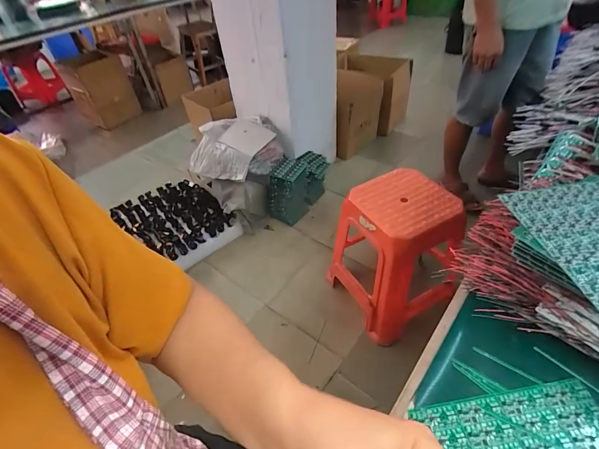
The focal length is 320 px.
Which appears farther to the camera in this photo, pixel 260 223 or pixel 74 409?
pixel 260 223

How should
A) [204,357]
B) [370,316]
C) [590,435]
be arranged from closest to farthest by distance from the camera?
[204,357] < [590,435] < [370,316]

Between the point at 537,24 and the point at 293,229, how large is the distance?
1.220 m

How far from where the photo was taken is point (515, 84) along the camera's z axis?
1295mm

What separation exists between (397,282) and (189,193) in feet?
4.118

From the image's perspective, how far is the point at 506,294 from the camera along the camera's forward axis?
0.408 metres

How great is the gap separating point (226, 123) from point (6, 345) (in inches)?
66.52

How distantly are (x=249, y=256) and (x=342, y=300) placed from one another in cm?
58.9

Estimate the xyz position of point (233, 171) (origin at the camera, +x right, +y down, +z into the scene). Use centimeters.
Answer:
(-31.5, -25.5, 153.0)

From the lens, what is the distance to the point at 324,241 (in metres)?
1.643

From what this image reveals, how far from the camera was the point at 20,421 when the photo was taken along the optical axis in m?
0.159

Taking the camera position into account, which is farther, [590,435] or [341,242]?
[341,242]

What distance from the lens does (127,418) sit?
0.202 meters

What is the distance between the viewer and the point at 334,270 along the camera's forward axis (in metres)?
1.338

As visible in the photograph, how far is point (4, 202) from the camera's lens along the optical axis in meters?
0.175

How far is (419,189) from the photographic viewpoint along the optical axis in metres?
1.053

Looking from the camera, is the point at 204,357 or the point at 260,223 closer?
the point at 204,357

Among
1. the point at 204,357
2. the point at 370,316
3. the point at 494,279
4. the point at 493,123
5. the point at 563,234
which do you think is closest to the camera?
the point at 204,357

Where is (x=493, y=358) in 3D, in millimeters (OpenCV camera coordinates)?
(225, 156, 374)

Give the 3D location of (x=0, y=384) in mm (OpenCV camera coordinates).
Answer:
(-144, 77, 155)

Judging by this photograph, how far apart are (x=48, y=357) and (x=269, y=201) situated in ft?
4.941

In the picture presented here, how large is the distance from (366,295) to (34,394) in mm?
1106

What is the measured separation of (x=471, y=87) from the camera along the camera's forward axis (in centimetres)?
122.7
